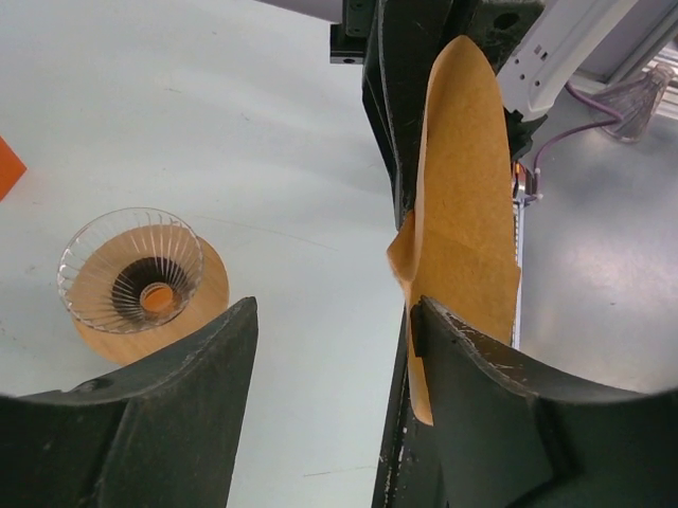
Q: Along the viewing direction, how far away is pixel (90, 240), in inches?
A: 12.0
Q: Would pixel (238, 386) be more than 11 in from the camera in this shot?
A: no
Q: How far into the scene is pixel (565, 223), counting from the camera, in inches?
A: 24.0
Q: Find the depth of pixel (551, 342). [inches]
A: 20.5
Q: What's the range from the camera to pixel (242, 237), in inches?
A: 20.5
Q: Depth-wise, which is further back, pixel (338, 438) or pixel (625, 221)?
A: pixel (625, 221)
